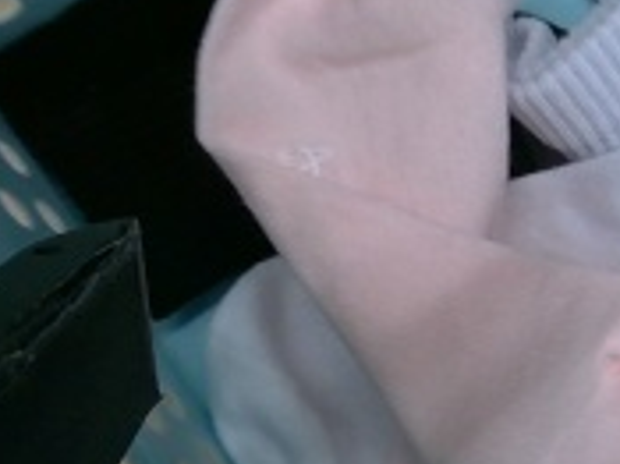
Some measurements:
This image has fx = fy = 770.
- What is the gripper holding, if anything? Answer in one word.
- Nothing
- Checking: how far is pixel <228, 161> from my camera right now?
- 14.2 centimeters
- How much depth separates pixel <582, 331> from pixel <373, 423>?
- 2.5 centimeters
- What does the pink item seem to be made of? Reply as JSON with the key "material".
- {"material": "fabric"}
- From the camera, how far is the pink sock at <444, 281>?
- 13.3 centimeters
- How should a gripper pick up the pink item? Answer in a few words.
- Pinch a fold and lift gently.
